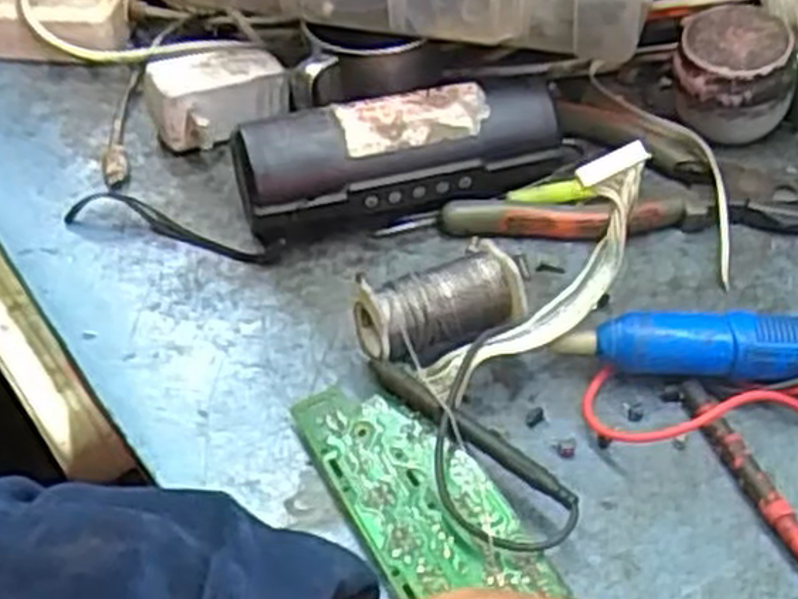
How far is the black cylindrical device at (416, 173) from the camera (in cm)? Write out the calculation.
Edges: (238, 189), (560, 125)
Actual size ≈ 15.6 cm
Size in pixels = √((560 − 238)² + (189 − 125)²) = 328 px
Focal length ≈ 1030 px
Depth = focal length × actual size / size in pixels = 1030 × 15.6 / 328 = 49.0 cm
